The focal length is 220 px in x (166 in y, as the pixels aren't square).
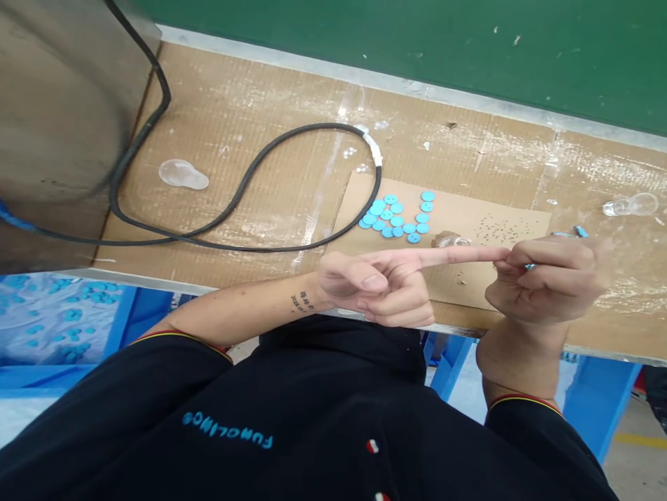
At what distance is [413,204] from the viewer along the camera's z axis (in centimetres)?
27.8

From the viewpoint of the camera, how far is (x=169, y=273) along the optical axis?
1.029 feet

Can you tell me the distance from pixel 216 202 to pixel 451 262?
298mm

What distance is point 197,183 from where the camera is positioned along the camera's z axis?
11.15 inches

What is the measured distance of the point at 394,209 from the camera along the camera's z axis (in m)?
0.28

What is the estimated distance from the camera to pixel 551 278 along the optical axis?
0.11m

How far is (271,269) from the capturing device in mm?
301

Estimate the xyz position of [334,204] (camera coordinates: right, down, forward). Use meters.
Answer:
(0.003, -0.081, 0.291)

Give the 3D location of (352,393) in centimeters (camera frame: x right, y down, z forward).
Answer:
(2.0, 19.4, 21.9)

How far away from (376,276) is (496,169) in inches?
11.57

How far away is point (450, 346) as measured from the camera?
0.49 metres

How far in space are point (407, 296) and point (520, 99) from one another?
405 mm

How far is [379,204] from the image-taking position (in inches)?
11.03

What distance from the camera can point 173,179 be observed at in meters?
0.28

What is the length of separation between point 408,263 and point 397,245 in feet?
0.43

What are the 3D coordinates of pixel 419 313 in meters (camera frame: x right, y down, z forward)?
(0.057, 0.055, 0.137)

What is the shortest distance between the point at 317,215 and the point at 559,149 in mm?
357

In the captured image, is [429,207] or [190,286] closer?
[429,207]

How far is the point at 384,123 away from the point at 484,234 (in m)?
0.24
